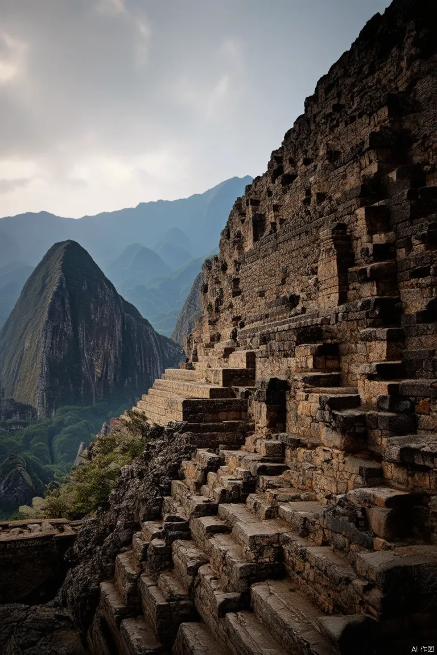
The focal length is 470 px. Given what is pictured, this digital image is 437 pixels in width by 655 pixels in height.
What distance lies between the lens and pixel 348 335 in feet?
29.8

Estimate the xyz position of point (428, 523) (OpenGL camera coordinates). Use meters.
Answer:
(2.46, -2.30, -5.55)

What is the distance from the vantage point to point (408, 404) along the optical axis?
22.5ft

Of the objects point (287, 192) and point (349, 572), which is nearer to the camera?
point (349, 572)

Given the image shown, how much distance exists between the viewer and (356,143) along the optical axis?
1354 cm

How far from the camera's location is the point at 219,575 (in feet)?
22.9

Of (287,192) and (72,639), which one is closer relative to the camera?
(72,639)

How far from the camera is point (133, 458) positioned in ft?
43.8

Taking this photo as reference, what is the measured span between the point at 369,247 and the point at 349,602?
6417 mm

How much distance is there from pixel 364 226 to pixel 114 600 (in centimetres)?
884

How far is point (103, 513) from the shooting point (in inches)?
469

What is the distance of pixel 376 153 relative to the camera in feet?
35.1

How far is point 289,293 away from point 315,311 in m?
3.75

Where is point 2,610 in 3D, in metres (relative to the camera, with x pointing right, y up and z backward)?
(-5.10, -6.68, -11.15)

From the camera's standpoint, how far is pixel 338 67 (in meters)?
16.9

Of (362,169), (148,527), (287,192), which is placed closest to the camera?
(148,527)

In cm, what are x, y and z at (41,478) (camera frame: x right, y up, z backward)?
(-1840, -1573, -4916)

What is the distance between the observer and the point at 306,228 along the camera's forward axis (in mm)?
13742

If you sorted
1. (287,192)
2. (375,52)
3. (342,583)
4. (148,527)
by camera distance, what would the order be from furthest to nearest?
1. (287,192)
2. (375,52)
3. (148,527)
4. (342,583)

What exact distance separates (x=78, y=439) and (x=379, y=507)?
2542 inches

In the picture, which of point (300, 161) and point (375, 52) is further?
point (300, 161)

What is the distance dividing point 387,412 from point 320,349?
7.76 ft

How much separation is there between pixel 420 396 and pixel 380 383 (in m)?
0.72
